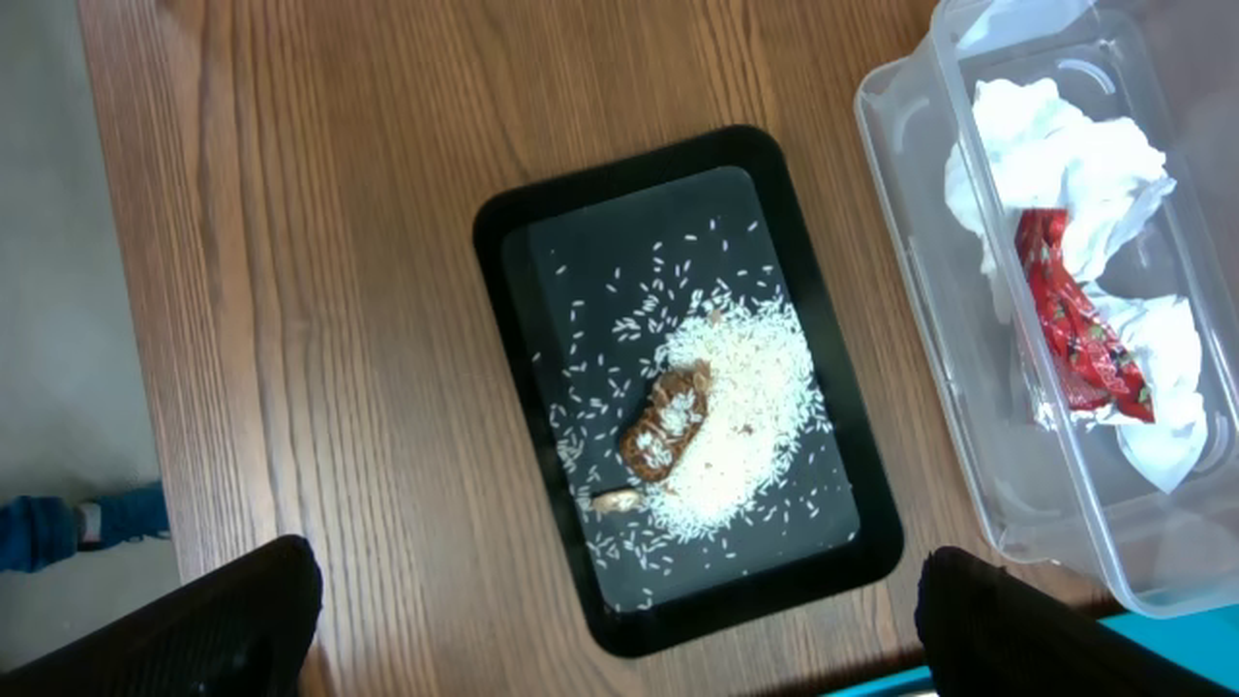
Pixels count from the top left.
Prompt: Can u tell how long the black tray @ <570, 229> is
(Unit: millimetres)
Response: 287 mm

